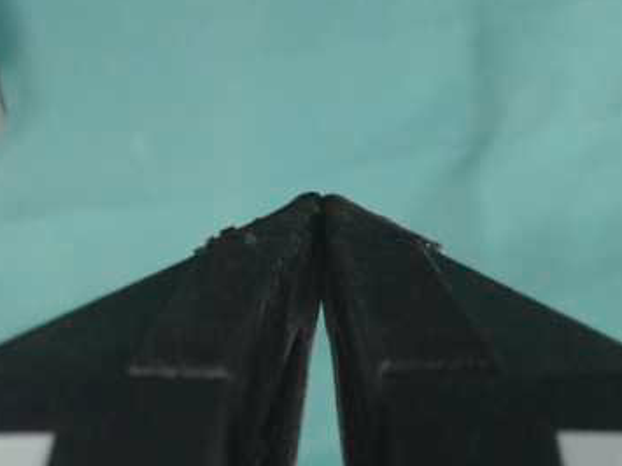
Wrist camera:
Q1. What's the camera depth reading for point (x=508, y=305)? Tell me briefly.
A1. The camera sees point (x=508, y=305) at a depth of 0.111 metres.

Q2. how far is it point (x=496, y=307) to point (x=547, y=367)
Tell me briefly.
A2. Measured in 3D, the distance from point (x=496, y=307) to point (x=547, y=367) is 0.017 metres.

Q3. Depth of point (x=0, y=184) from the viewer? Tell me briefly.
A3. The depth of point (x=0, y=184) is 0.434 metres.

